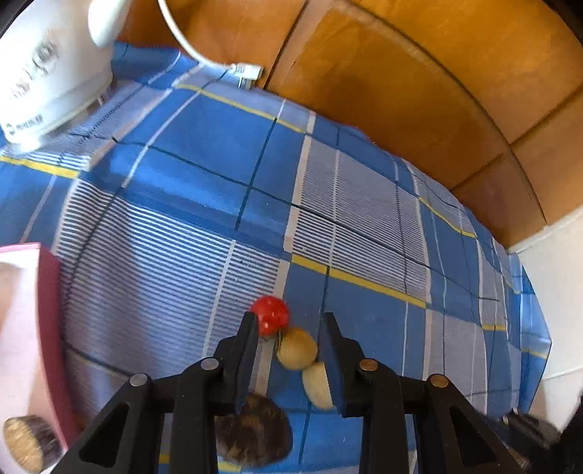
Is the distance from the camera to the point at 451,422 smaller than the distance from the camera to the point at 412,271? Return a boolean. true
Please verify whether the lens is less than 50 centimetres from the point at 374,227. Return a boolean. true
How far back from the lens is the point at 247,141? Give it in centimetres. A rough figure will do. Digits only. 21
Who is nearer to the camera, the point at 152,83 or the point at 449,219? point at 152,83
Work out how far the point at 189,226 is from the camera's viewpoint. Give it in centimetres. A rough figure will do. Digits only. 15
